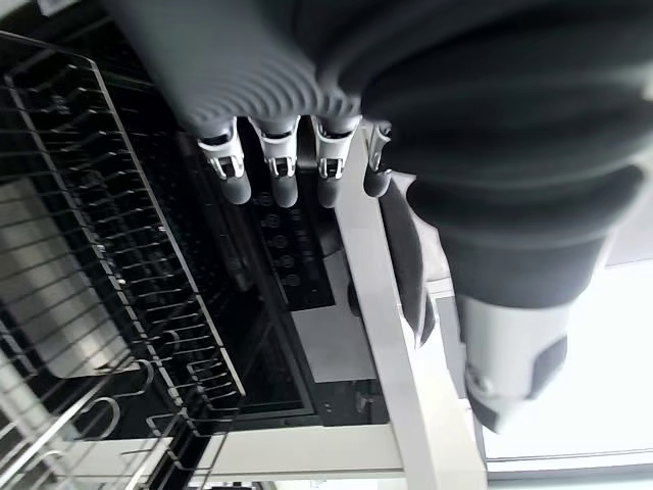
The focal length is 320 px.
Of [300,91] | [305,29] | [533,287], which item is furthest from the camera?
[533,287]

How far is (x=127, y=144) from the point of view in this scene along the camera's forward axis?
35.1 cm

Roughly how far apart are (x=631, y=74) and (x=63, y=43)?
1.472 ft

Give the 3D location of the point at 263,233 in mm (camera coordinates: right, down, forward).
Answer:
(-76, -34, 355)

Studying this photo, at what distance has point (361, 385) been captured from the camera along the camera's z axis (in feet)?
1.410

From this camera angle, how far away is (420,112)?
6.8 centimetres

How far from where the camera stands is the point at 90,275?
42.1cm

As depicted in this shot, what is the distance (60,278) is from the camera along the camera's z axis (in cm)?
42.9

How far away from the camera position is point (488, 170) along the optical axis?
69 millimetres

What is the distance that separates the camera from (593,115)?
5.8 cm

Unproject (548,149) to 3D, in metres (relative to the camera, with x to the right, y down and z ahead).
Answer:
(0.042, -0.022, 0.062)

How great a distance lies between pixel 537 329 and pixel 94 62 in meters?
0.437

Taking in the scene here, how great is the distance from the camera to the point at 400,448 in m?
0.418

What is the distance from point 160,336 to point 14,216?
9.13 inches

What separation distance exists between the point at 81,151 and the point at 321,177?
0.333m

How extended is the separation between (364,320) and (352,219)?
0.367 feet

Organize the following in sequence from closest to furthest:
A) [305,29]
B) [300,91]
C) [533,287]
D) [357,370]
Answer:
[305,29], [300,91], [533,287], [357,370]

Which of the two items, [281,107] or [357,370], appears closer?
[281,107]

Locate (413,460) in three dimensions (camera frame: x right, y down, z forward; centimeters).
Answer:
(10.8, 26.2, 42.3)

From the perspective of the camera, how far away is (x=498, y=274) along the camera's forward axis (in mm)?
111

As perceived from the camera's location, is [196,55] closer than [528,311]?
Yes

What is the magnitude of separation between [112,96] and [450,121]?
0.395m

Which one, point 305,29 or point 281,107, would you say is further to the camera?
point 281,107
